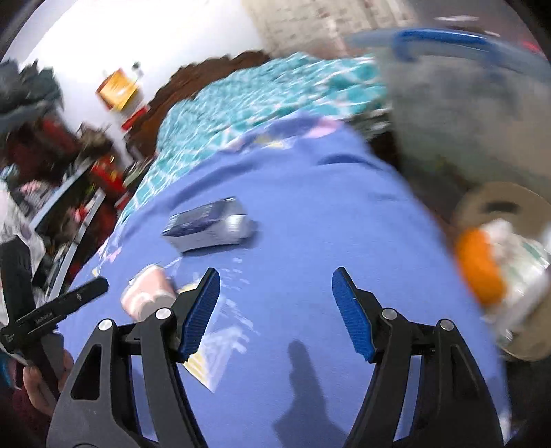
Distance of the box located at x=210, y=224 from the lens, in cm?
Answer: Around 24.1 cm.
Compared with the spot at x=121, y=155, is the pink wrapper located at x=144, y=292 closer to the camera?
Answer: yes
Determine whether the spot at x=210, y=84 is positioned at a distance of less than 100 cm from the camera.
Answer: no
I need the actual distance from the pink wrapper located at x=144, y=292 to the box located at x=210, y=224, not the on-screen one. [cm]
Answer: Approximately 11.7 cm.
